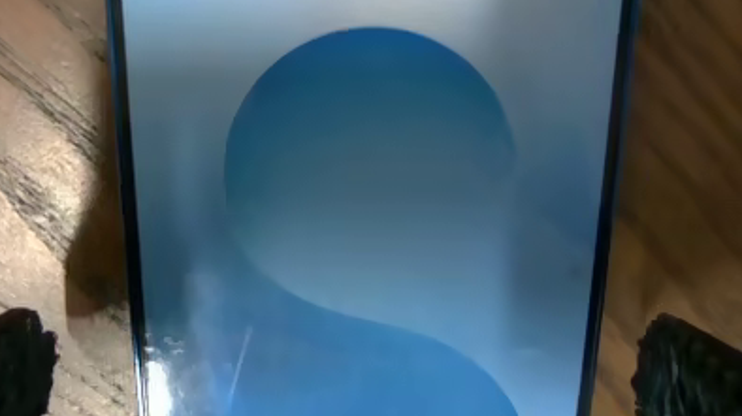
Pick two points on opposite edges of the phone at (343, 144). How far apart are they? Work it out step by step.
True size ≈ 7.5 cm
Opposite edges: (119, 144), (618, 144)
Size in the image = 618 − 119 = 499 px
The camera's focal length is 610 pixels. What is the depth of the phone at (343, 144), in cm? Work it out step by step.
Distance = focal length × true size ÷ size in the image = 610 × 7.5 ÷ 499 = 9.2 cm
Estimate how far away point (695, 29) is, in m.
0.098
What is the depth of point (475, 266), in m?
0.095
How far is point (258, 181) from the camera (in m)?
0.092
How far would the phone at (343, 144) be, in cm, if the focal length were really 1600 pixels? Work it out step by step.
Distance = focal length × true size ÷ size in the image = 1600 × 7.5 ÷ 499 = 24.0 cm
